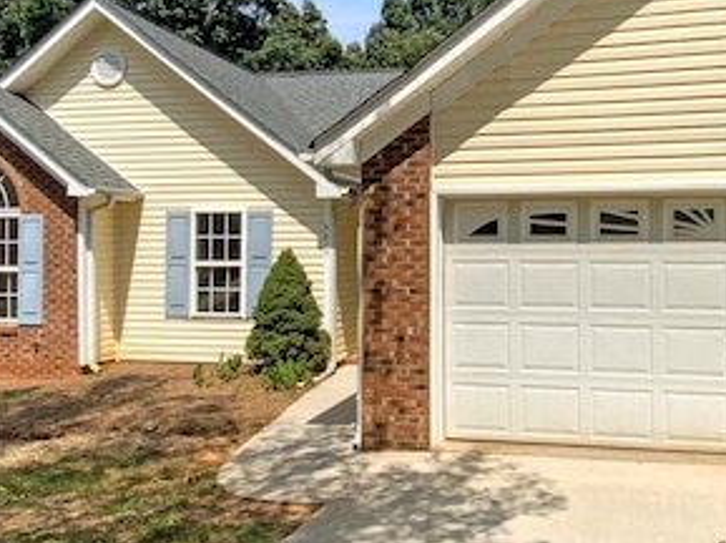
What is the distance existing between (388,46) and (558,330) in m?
33.0

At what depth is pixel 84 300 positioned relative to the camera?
14.5 m

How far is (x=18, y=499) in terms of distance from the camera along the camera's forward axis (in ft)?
27.2

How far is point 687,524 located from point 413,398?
2.98 m

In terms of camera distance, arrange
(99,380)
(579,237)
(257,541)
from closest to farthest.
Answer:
(257,541) < (579,237) < (99,380)

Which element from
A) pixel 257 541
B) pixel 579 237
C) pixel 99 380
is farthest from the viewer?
pixel 99 380

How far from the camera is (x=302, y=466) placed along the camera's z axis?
8.60 m

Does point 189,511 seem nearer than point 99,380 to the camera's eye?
Yes

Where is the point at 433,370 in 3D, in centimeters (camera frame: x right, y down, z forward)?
(71, 92, 852)

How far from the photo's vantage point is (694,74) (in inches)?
291

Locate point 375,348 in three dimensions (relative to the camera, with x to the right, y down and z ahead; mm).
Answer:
(155, 707, 8608)

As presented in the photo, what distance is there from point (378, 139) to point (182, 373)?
7217mm

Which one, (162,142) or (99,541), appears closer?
(99,541)

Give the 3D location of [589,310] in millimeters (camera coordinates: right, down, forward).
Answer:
(2170, 368, 8175)

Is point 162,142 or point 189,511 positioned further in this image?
point 162,142

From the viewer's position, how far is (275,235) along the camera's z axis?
14.3m

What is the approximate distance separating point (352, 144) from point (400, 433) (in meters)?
2.82

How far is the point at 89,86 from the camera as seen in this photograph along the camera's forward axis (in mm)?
15435

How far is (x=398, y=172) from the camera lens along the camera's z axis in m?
8.37

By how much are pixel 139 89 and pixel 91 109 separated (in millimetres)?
943

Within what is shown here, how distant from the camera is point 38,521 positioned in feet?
25.1

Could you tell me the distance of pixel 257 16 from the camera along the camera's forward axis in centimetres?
3378

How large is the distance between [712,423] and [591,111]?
308 centimetres
